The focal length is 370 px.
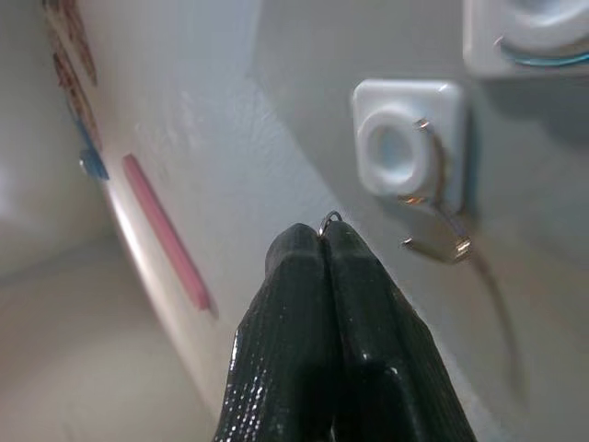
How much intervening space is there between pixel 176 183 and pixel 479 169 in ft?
1.104

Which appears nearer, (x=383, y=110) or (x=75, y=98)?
(x=383, y=110)

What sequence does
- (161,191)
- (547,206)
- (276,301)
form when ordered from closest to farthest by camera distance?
1. (276,301)
2. (547,206)
3. (161,191)

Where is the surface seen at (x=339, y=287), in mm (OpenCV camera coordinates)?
(8, 14, 69)

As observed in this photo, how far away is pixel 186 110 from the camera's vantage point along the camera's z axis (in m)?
0.278

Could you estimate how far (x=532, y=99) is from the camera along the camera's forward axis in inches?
3.18

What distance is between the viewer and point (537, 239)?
0.307ft

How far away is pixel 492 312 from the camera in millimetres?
112

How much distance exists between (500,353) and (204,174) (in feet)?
0.793

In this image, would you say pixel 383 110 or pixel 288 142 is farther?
pixel 288 142

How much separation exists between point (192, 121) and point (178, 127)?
4.3 centimetres

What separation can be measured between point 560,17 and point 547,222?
48 millimetres

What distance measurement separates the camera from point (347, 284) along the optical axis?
6.8 cm

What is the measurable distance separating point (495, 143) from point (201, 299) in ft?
1.467

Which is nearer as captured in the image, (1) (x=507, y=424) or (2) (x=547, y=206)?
(2) (x=547, y=206)

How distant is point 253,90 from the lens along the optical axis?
0.603 feet

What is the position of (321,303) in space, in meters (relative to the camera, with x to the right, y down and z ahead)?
(0.005, 0.015, 0.064)

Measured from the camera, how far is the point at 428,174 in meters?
0.104

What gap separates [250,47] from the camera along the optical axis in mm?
171

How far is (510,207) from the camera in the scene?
9.6 cm

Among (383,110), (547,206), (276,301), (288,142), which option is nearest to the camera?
(276,301)

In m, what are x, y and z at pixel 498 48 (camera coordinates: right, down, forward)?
(0.041, -0.033, 0.074)
